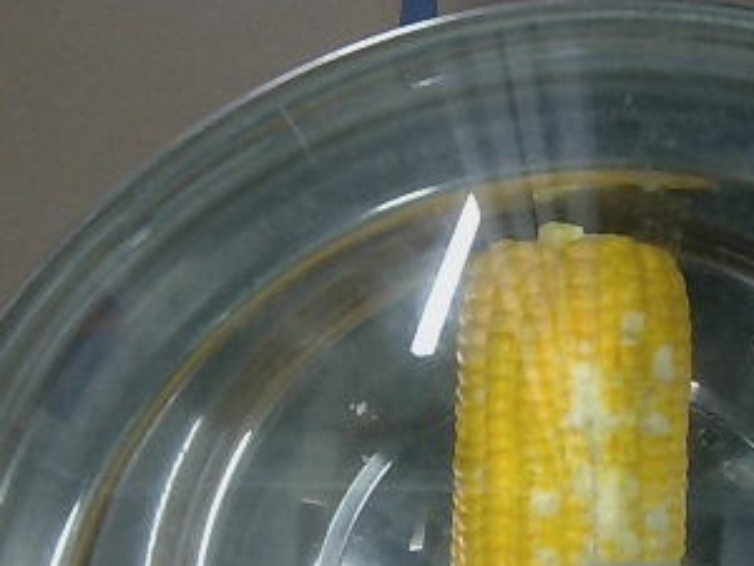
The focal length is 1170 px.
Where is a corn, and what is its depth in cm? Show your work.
Location: (574, 320)
Edge pixels: (458, 422), (685, 428)
Size in pixels = √((685 − 458)² + (428 − 422)²) = 227 px
True size ≈ 4.8 cm
Depth = focal length × true size / size in pixels = 1170 × 4.8 / 227 = 24.7 cm
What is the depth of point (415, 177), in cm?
22.3
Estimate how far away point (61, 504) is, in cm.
20.8
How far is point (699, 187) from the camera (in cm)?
23.2
